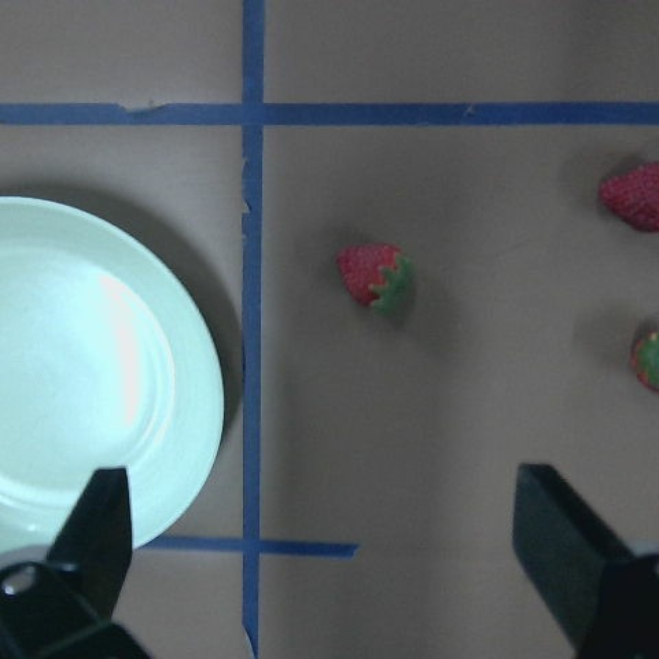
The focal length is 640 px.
[request] The strawberry @ [655, 195] sits on which side of the fingers, left or right?
[reply] Right
[request] The distance from the gripper fingertips to the mint-green plate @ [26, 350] is what (m)?
[reply] Approximately 0.227 meters
[request] Could you estimate how far the strawberry @ [655, 195] is from the camera (m)?
[reply] Approximately 0.273 meters
